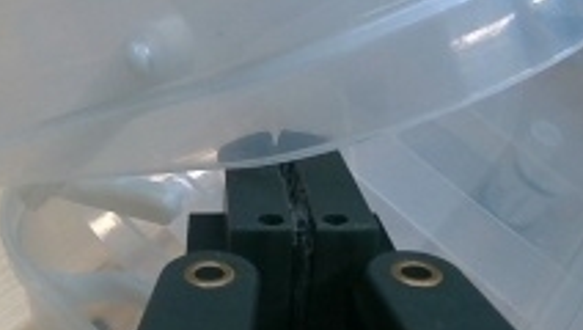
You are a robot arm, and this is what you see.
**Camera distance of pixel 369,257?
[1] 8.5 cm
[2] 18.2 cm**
1

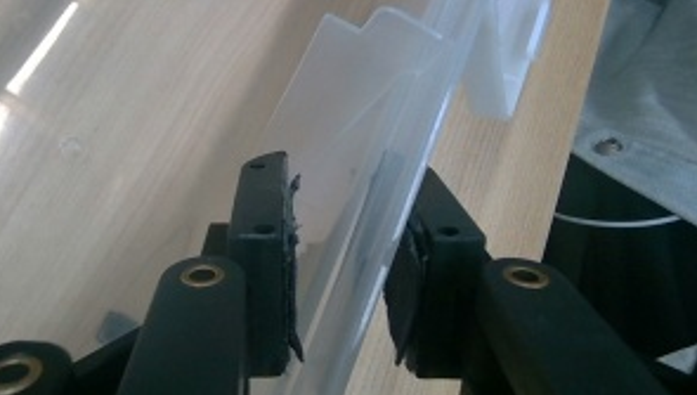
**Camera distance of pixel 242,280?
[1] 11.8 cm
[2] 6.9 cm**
2

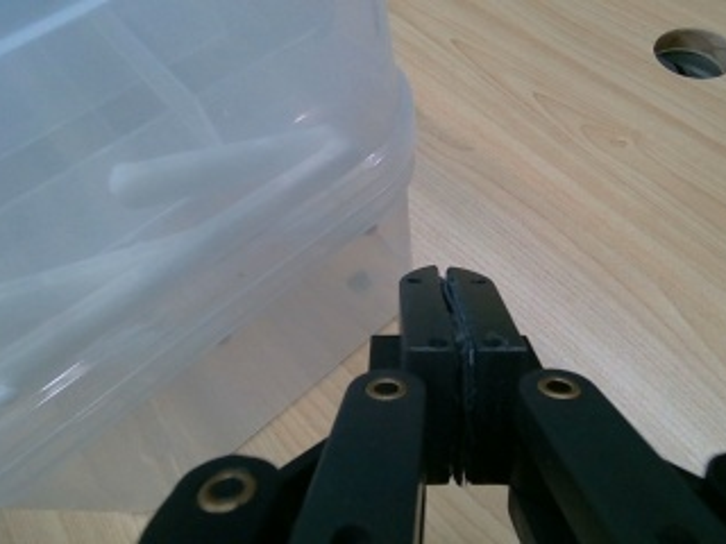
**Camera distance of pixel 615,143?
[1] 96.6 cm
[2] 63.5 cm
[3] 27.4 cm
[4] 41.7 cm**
3

